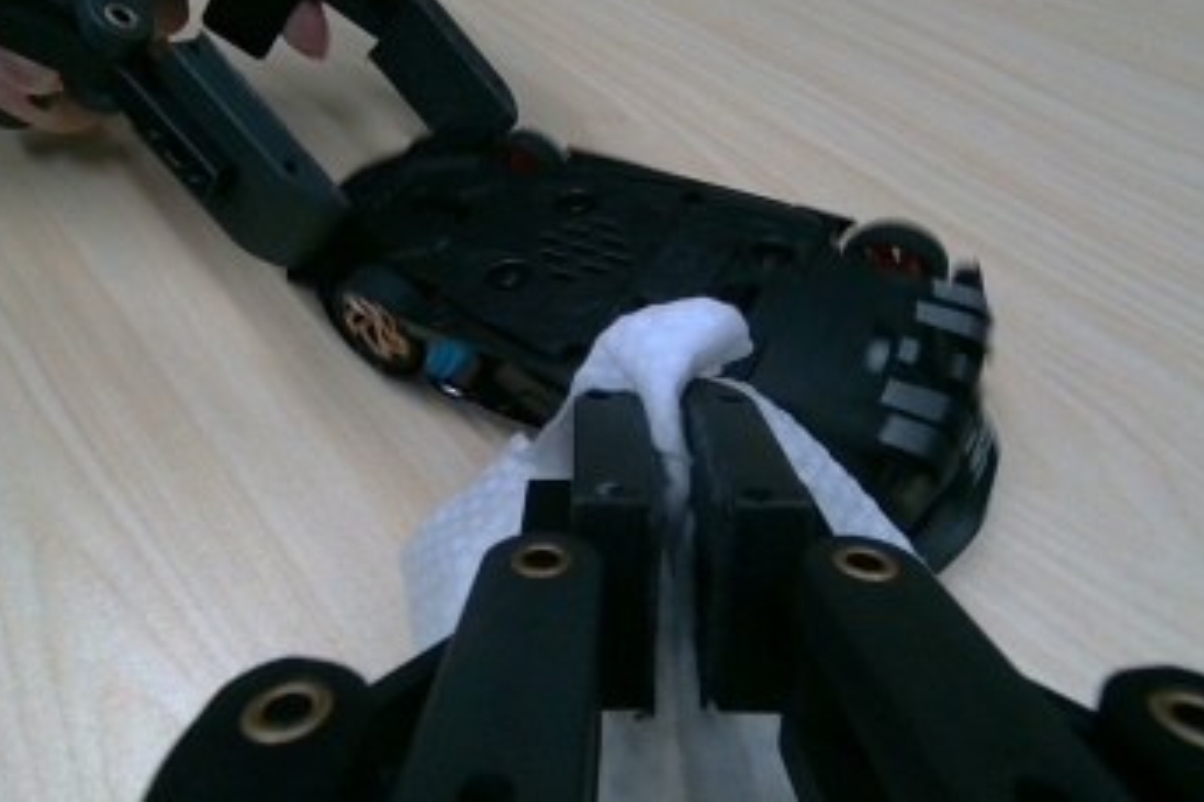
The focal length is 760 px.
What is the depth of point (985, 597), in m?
0.14
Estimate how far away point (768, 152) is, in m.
0.23
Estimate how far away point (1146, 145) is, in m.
0.23
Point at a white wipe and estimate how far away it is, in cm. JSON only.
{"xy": [691, 754], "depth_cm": 8.3}
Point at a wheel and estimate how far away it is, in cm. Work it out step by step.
Position in the image: (365, 302)
Endpoints: (348, 282), (422, 356)
Size in the image = sqrt((422 - 348)^2 + (356 - 282)^2) = 105 px
Physical size: about 2.3 cm
Distance from the camera = focal length * physical size / size in the image = 760 * 2.3 / 105 = 16.6 cm
